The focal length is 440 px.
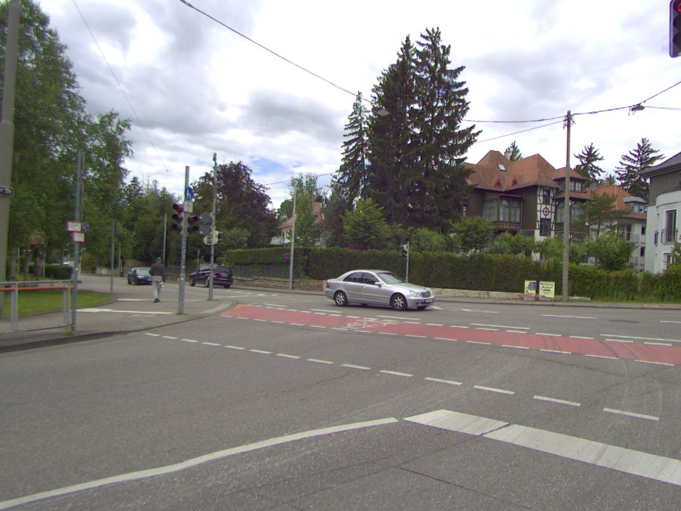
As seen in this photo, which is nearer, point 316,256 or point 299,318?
point 299,318

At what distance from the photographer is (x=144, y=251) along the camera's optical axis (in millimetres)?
64190

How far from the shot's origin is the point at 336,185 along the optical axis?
6025 cm

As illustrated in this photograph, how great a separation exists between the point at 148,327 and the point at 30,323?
2521 millimetres

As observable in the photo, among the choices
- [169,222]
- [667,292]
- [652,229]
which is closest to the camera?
[169,222]

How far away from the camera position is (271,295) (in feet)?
69.5

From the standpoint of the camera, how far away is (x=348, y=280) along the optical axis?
1686 centimetres

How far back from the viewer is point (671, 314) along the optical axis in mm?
13568

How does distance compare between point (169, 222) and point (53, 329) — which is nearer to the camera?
point (53, 329)

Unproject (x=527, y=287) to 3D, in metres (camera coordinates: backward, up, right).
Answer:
(-24.34, -1.75, 10.55)

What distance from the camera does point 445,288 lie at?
27.7 metres

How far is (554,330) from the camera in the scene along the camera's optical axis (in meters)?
9.78

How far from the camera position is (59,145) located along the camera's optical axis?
22.4 meters

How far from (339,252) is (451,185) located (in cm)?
1698

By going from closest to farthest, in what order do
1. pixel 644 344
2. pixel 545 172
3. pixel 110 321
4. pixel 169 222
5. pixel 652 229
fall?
pixel 644 344 → pixel 110 321 → pixel 169 222 → pixel 652 229 → pixel 545 172

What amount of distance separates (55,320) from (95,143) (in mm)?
13607

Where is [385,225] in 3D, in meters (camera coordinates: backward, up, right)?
(-38.91, 2.53, 3.99)

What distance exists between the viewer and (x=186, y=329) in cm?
1010

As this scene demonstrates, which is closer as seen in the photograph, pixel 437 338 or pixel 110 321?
pixel 437 338

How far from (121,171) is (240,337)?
55.0 feet

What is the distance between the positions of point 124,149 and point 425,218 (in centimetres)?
2664

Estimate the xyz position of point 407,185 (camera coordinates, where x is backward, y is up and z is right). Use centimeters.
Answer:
(-4079, 622, 628)

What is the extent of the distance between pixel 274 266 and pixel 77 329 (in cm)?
2788
